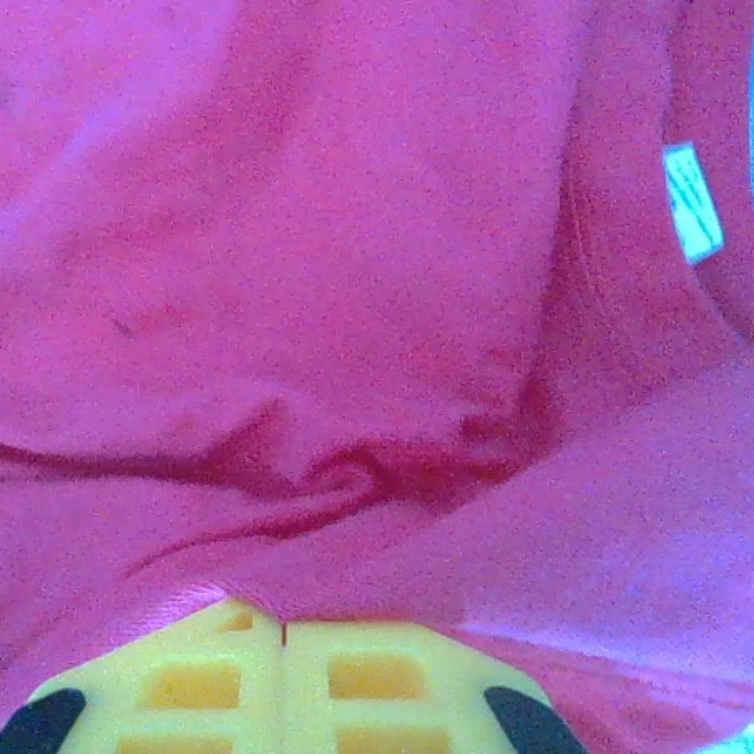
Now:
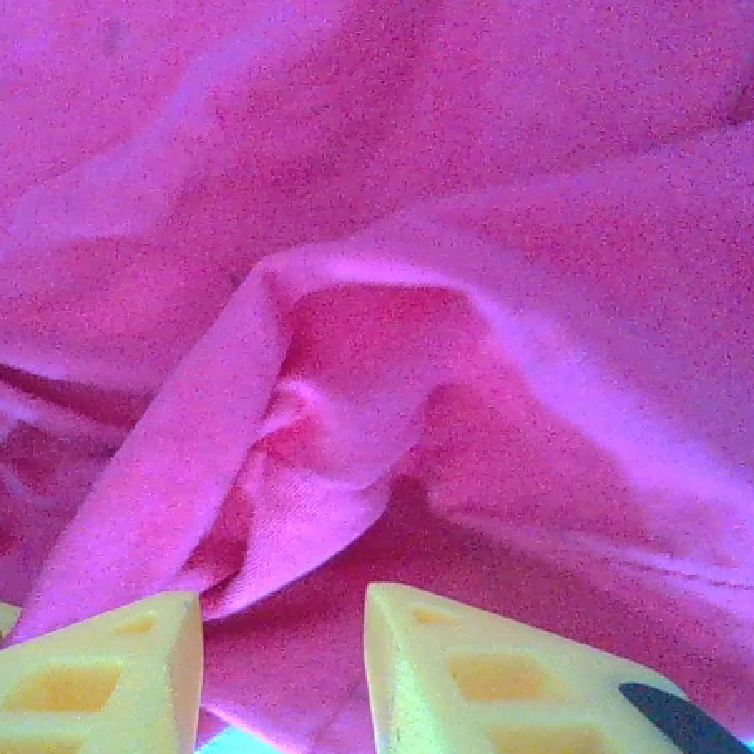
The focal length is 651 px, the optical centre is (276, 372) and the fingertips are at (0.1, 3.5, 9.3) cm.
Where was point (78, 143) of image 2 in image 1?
out of view
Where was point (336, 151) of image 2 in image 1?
[212, 202]
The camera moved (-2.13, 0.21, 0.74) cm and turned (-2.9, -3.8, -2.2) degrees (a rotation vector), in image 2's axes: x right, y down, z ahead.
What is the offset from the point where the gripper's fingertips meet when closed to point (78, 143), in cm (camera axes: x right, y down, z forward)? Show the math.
Match in image 1: out of view, so can't triangulate
Depth: about 22.8 cm
Right of the camera = (x - centre x) * depth / focal length = (78 - 276) * 22.8 / 651 = -6.9 cm
Down from the camera = (y - centre y) * depth / focal length = (143 - 372) * 22.8 / 651 = -8.0 cm
Offset = (right, down, depth) - fingertips = (-6.9, -8.0, 22.8) - (0.1, 3.5, 9.3) = (-7.0, -11.5, 13.5) cm
Between the fingers? no
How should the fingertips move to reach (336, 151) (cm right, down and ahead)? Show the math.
Match in image 1: (212, 202)
Lens distortion: small
With the camera's turn undone = (212, 202) rotated by (2.9, 3.8, 2.2) degrees = (262, 166)
Disparity in x = 262 - 336 = -74 px
Pixels from centre = 262 - 276 = -14 px
Depth = (focal length * move right - pixels from centre * move ahead) / disparity = (651 * (-2.13) - (-14) * 0.74) / (-74) = (-1386.63 - (-10.36)) / (-74) = -1376.27 / (-74) = 18.6 cm
Right of the camera = (x - centre x) * depth / focal length = (336 - 276) * 18.6 / 651 = 1.7 cm
Down from the camera = (y - centre y) * depth / focal length = (151 - 372) * 18.6 / 651 = -6.3 cm
Offset = (right, down, depth) - fingertips = (1.7, -6.3, 18.6) - (0.1, 3.5, 9.3) = (1.6, -9.8, 9.3) cm
Between the fingers? no
